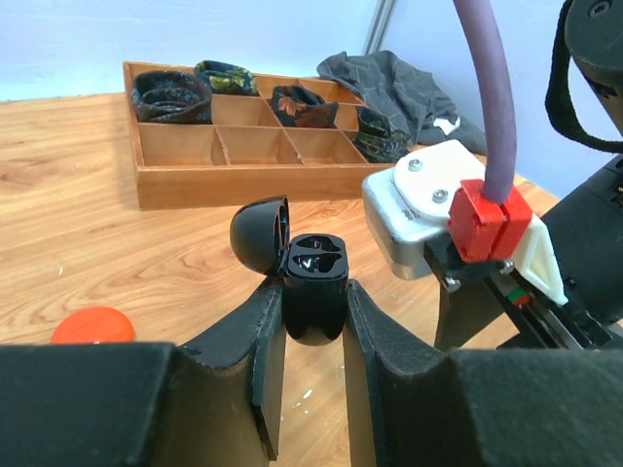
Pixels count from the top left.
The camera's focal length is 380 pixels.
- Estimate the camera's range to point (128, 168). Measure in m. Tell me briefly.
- The distance between the lens and point (128, 168) is 0.420m.
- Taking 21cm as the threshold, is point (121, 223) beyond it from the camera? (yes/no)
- yes
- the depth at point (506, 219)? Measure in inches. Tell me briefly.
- Point (506, 219) appears at a camera distance of 4.0in.
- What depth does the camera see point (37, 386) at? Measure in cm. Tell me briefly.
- Along the camera's viewing axis, point (37, 386) is 3.2cm out.
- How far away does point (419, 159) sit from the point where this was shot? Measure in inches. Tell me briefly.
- The distance between the lens and point (419, 159) is 5.7in.
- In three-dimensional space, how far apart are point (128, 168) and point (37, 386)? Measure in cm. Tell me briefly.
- The distance from point (128, 168) to point (37, 386) is 43.9cm.
